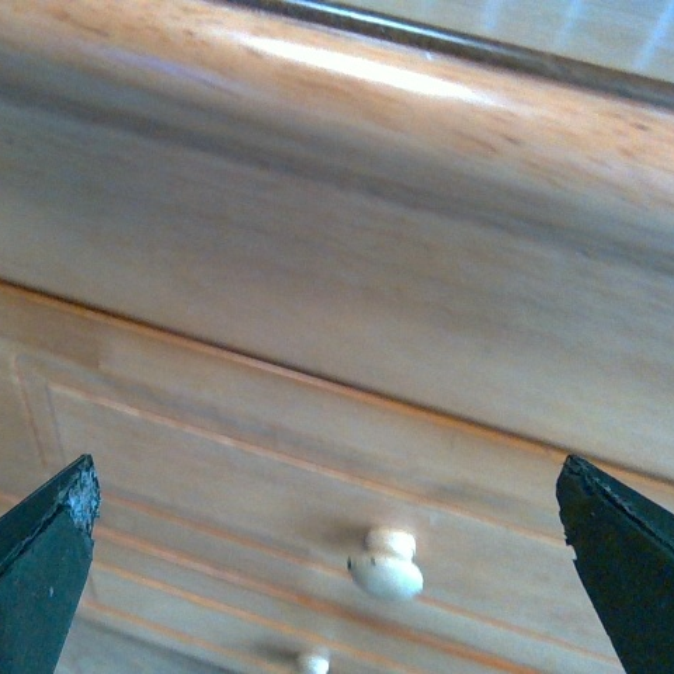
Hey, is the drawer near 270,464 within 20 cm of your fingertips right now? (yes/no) yes
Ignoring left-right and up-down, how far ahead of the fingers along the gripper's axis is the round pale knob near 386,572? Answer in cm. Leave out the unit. 5.2
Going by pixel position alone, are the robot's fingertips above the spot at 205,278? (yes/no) no
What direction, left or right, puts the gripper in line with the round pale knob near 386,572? right
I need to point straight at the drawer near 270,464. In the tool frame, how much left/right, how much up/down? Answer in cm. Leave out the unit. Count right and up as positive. (-0.9, -5.7)
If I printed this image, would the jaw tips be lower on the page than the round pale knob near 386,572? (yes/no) no
